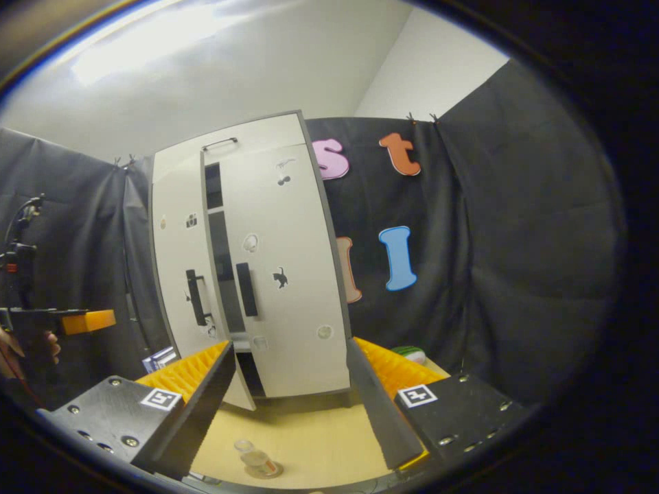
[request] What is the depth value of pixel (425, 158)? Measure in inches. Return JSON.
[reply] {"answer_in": 39.0}
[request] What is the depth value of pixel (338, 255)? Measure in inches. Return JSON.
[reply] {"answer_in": 21.9}
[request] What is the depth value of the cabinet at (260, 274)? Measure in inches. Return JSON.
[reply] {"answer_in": 21.1}
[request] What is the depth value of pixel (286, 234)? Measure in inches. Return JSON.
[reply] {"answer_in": 21.5}
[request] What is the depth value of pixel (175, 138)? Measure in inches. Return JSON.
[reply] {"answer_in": 64.4}
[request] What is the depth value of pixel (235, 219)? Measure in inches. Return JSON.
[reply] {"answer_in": 21.1}
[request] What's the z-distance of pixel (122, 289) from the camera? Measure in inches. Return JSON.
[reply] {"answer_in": 27.0}
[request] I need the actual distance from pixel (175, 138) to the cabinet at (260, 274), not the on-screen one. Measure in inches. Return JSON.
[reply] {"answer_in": 89.3}
